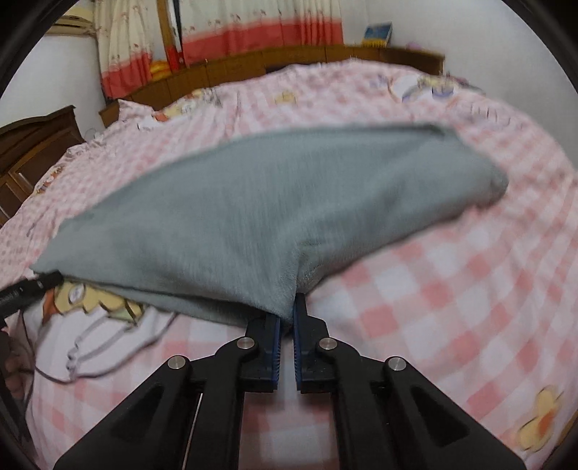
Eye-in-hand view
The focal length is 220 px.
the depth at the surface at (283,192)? 16.3 centimeters or so.
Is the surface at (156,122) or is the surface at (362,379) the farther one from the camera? The surface at (156,122) is further away.
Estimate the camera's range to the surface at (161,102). Somewhere near 149.0 centimeters.
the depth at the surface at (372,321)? About 10.0 centimeters.
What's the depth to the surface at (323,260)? Estimated at 12.4 centimeters.
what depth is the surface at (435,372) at 7.3 centimeters or so.
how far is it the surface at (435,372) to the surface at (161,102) approx 231.5 centimeters
